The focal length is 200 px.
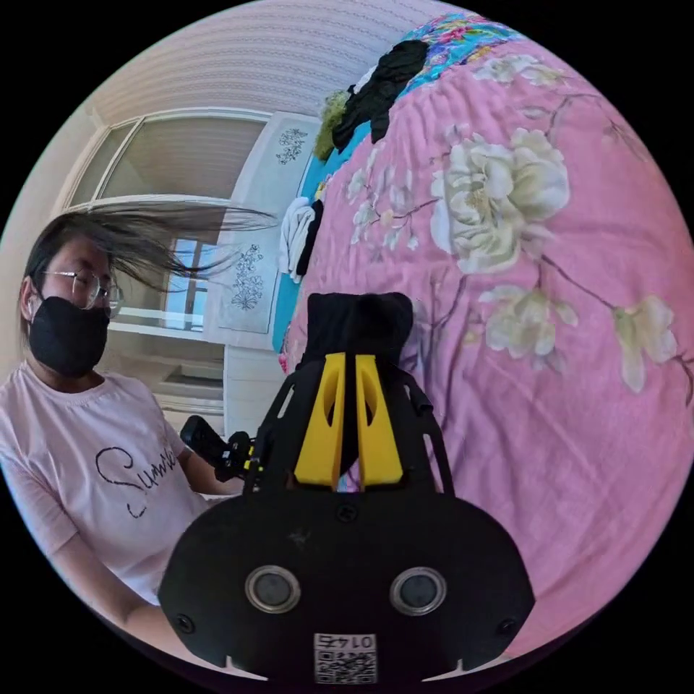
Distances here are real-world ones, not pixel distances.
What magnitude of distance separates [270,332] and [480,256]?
114.5cm

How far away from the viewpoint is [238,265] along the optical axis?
968mm

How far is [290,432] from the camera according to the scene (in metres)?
0.07

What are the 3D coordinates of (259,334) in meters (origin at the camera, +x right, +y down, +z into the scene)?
(-0.521, -0.117, 1.108)

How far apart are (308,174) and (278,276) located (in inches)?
25.25

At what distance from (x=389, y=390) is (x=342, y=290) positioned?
0.965 feet

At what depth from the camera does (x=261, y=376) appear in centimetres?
129.6

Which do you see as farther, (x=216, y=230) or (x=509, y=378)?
(x=216, y=230)

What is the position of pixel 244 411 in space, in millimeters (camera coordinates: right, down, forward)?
(-752, 408, 1311)

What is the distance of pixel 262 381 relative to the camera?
4.288 feet

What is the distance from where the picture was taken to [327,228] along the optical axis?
46.8 cm

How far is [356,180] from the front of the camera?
336mm

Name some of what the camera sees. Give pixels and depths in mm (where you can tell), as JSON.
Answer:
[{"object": "black turtleneck", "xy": [354, 322]}, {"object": "bedspread", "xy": [549, 347]}, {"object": "white cloth", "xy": [293, 231], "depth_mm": 593}]

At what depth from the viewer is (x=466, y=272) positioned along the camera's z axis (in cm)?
14.6

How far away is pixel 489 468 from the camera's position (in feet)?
0.35

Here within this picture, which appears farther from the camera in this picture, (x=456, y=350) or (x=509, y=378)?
(x=456, y=350)

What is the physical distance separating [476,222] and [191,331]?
4.587ft
